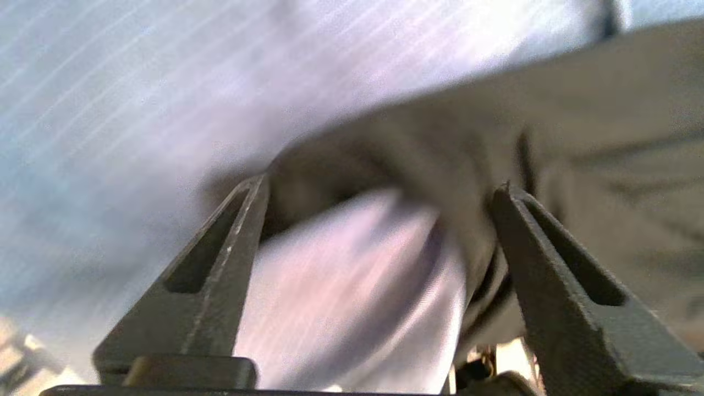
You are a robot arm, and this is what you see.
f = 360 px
Pixel <326, 133> appears at a camera distance of 0.147 m.
Relative to the camera, pixel <194, 53> sits at a depth of 0.127 m.
Pixel <140, 67> lies at roughly 0.123 m from the camera.
Measured from the camera, pixel <620, 35> is 0.191 m away.
From where the picture was taken, pixel <206, 28> is about 0.128 m away.
Pixel <308, 146> has a depth from the camera of 0.146 m.
The range from the camera to pixel <401, 100> is 0.159 m.
